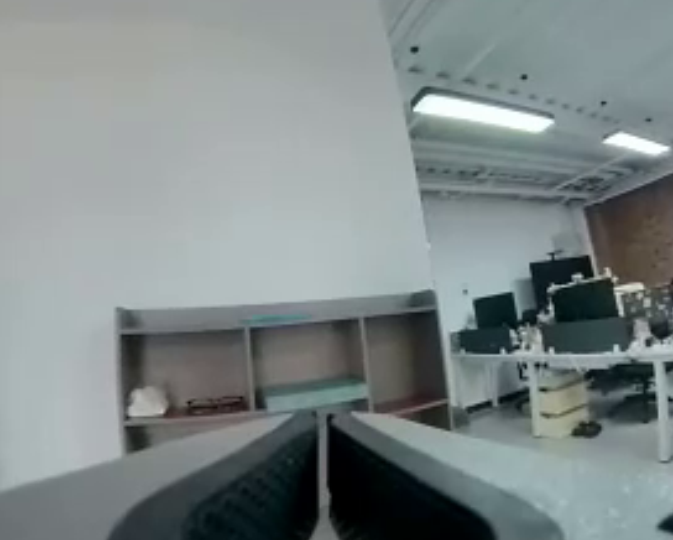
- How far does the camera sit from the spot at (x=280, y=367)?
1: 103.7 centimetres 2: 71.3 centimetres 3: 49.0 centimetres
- 1
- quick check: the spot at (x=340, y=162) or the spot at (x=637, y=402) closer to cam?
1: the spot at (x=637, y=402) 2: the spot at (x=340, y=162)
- 2
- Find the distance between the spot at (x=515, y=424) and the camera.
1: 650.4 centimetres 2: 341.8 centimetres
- 2
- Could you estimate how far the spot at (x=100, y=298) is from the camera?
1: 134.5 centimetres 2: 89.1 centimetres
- 2
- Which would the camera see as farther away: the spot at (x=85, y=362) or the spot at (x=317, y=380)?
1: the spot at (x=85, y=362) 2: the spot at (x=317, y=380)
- 2
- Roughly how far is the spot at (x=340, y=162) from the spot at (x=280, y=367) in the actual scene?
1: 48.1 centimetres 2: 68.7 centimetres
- 2
